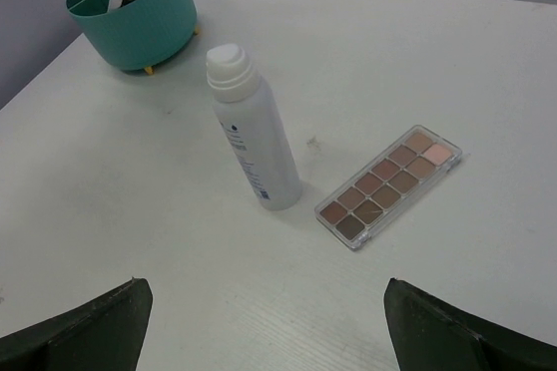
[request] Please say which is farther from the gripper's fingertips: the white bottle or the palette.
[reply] The palette
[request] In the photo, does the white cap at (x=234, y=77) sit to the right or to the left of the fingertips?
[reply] Left
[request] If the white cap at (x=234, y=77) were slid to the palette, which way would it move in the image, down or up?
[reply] Down
